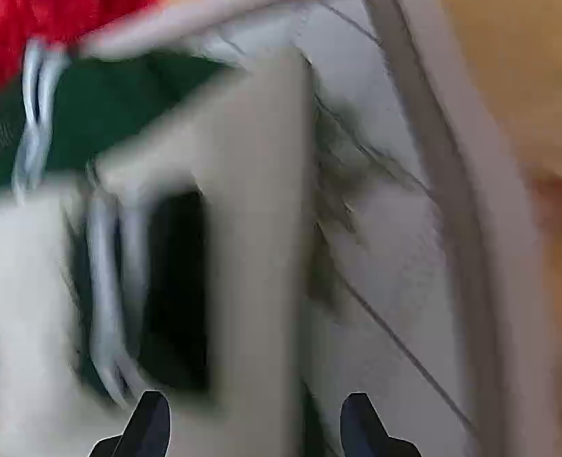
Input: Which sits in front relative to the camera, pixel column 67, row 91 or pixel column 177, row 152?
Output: Pixel column 177, row 152 is closer to the camera.
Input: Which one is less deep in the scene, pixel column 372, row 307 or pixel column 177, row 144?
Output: I'd say pixel column 372, row 307.
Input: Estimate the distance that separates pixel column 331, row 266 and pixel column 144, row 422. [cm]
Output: 10.4cm
